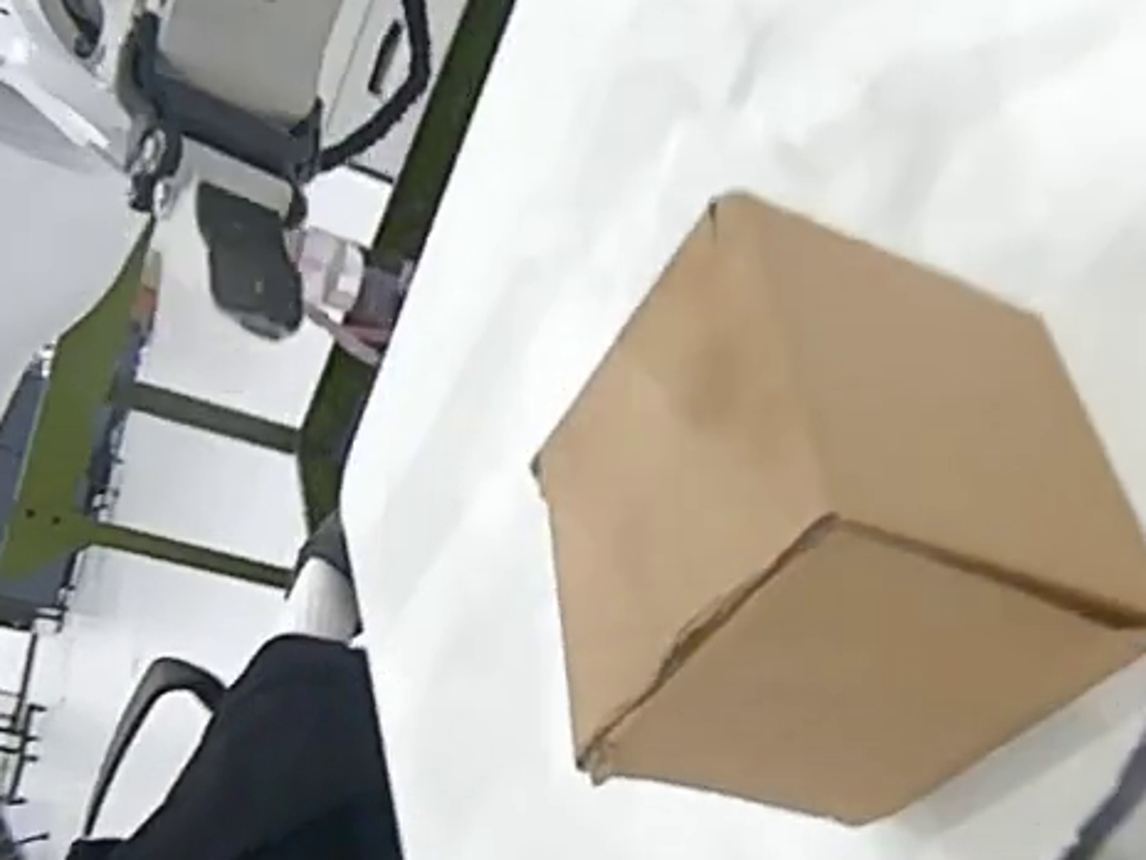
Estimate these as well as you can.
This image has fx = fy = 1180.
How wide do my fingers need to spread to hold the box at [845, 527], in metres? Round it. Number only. 0.11
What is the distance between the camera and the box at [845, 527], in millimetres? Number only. 178
